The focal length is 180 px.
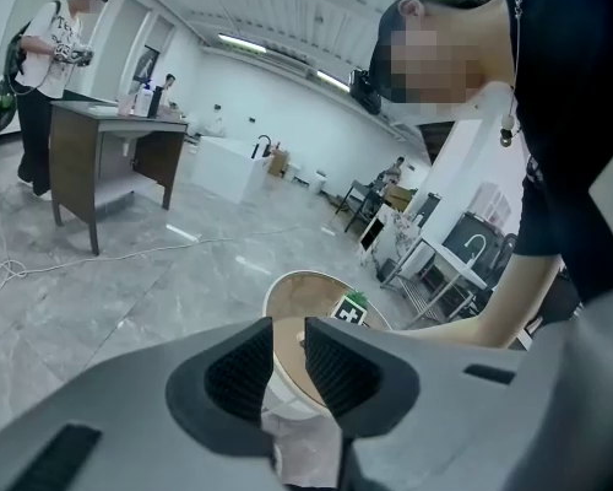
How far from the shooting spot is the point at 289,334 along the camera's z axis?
823 millimetres

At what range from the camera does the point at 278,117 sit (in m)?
4.05

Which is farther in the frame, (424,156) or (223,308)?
(424,156)

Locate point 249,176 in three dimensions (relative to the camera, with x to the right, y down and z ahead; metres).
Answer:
(-0.629, -0.774, 1.903)

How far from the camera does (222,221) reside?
159.5 centimetres

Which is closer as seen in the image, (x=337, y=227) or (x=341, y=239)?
(x=341, y=239)

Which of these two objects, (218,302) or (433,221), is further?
(433,221)

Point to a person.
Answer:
[55,42]

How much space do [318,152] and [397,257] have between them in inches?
139.48

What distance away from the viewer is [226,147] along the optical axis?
175.7 centimetres

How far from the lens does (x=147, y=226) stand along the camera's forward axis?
1032mm

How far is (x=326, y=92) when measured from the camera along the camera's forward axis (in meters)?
3.62

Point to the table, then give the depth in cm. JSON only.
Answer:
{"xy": [312, 285], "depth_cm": 87.9}

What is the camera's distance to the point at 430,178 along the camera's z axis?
2.56 metres

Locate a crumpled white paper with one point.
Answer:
(300, 444)

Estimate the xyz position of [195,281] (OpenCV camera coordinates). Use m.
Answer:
(-0.640, 0.224, 0.962)

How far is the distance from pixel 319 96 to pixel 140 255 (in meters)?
5.04

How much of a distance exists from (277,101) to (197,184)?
140.58 inches

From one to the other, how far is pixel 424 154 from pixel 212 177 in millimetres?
5495

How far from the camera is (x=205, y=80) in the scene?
333.2cm
